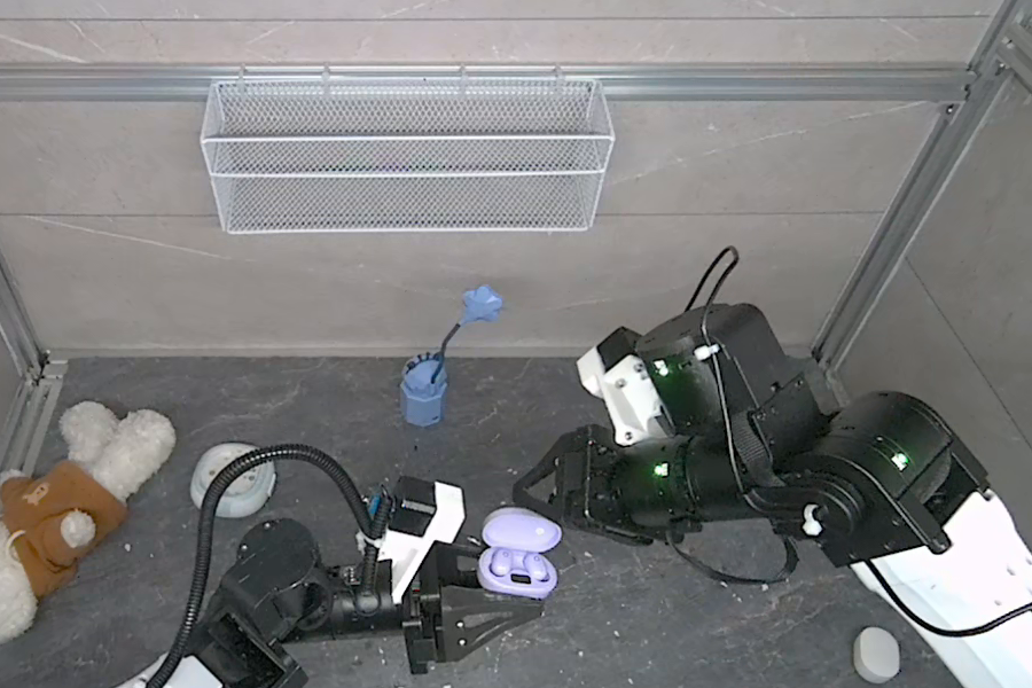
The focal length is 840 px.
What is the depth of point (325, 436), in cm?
113.6
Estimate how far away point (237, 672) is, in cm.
59.5
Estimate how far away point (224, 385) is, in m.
1.194
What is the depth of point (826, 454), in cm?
41.3
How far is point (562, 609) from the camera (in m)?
0.974
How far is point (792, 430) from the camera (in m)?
0.460
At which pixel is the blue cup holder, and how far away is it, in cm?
(425, 376), 108.8 cm
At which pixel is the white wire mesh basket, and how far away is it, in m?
(382, 166), 0.898 m
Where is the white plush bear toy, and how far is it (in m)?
(114, 454), 0.986 m
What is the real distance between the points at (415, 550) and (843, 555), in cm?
26.6
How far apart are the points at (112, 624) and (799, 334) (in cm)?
104.9
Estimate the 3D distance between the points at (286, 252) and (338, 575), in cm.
61.5
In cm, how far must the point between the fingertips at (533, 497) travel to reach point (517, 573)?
6.2
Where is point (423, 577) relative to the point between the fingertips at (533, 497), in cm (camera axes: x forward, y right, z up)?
-2.9, -8.6, -5.7
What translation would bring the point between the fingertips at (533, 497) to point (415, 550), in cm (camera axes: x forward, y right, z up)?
-5.9, -9.3, -3.3
